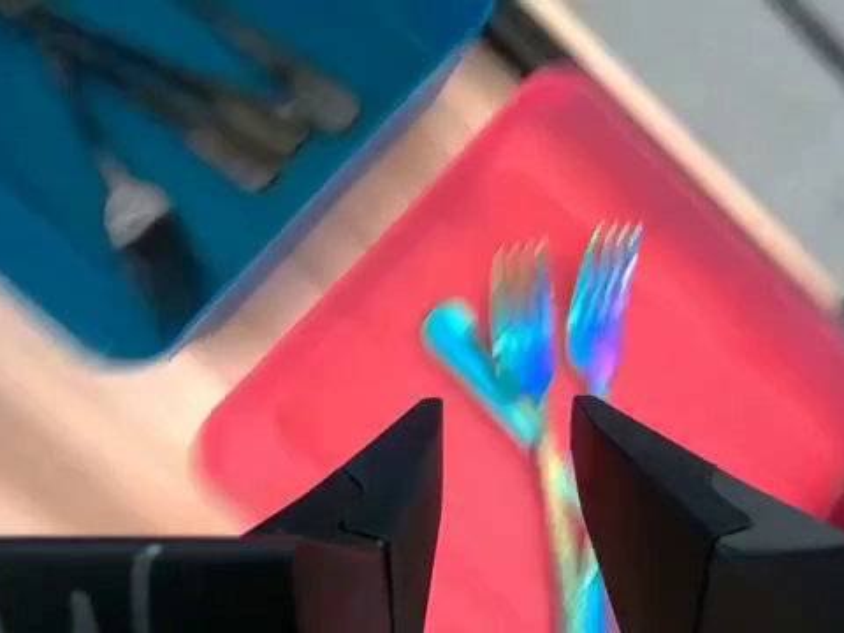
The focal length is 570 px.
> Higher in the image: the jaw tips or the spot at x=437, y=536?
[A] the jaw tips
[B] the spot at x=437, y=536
[A]
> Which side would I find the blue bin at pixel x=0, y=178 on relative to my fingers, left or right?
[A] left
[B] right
[A]
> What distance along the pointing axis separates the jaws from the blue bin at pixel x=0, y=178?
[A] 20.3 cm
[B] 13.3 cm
[B]
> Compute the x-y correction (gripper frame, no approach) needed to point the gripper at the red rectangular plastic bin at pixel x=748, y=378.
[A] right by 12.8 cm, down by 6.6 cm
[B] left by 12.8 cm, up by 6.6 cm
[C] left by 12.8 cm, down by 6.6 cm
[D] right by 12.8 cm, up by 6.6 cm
[A]
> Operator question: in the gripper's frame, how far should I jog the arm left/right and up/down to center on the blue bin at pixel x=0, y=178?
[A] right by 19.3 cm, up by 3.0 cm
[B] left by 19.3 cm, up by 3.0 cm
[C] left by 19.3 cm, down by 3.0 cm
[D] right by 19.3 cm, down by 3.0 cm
[B]
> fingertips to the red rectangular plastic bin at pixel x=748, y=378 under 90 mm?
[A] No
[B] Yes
[A]
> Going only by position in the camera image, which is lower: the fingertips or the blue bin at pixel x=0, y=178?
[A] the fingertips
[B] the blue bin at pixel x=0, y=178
[A]
